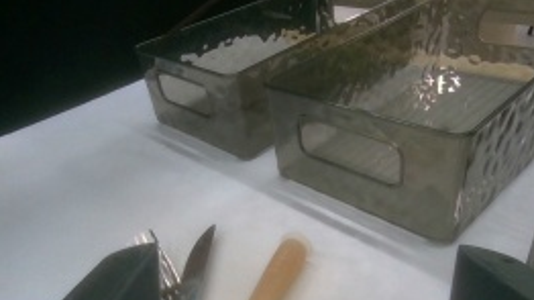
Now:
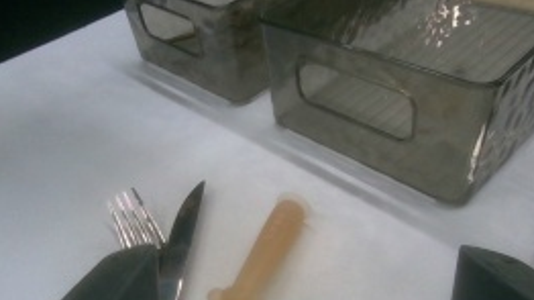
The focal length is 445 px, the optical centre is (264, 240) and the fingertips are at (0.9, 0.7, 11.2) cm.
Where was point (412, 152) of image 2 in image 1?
[403, 196]
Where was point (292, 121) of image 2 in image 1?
[294, 173]
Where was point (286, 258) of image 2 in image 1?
[290, 291]
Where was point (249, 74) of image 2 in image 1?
[256, 133]
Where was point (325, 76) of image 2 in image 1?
[324, 133]
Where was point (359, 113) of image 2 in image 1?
[356, 165]
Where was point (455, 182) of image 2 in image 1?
[443, 223]
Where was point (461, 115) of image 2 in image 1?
[443, 162]
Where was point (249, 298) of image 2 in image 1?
out of view
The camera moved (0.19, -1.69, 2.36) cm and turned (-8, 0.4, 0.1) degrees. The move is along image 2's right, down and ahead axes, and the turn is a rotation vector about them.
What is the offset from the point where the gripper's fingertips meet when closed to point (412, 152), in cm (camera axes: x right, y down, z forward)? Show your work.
Match in image 1: (403, 196)
Lens distortion: small
Corrected for the turn = (403, 196) rotated by (8, -0.4, -0.1) degrees = (403, 132)
Parallax in y = 132 - 152 = -20 px
Pixels from centre = 132 - 240 = -108 px
Depth = (focal length × move down - pixels from centre × move ahead) / parallax = (445 × (-1.69) - (-108) × 2.36) / (-20) = (-752.05 - (-254.88)) / (-20) = -497.17 / (-20) = 24.9 cm
Right of the camera = (x - centre x) × depth / focal length = (412 - 264) × 24.9 / 445 = 8.3 cm
Down from the camera = (y - centre y) × depth / focal length = (152 - 240) × 24.9 / 445 = -4.9 cm
Offset = (right, down, depth) - fingertips = (8.3, -4.9, 24.9) - (0.9, 0.7, 11.2) = (7.4, -5.6, 13.7) cm
If I closed now, would that point be between the fingertips? no
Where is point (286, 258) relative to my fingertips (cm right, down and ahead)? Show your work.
Match in image 1: (290, 291)
Lens distortion: small
Corrected for the turn = (290, 291) rotated by (8, -0.4, -0.1) degrees = (287, 229)
Parallax in y = 229 - 258 = -29 px
Pixels from centre = 229 - 240 = -11 px
Depth = (focal length × move down - pixels from centre × move ahead) / parallax = (445 × (-1.69) - (-11) × 2.36) / (-29) = (-752.05 - (-25.96)) / (-29) = -726.09 / (-29) = 25.0 cm
Right of the camera = (x - centre x) × depth / focal length = (286 - 264) × 25.0 / 445 = 1.2 cm
Down from the camera = (y - centre y) × depth / focal length = (258 - 240) × 25.0 / 445 = 1.0 cm
Offset = (right, down, depth) - fingertips = (1.2, 1.0, 25.0) - (0.9, 0.7, 11.2) = (0.3, 0.3, 13.8) cm
If I closed now, would that point be between the fingertips? no
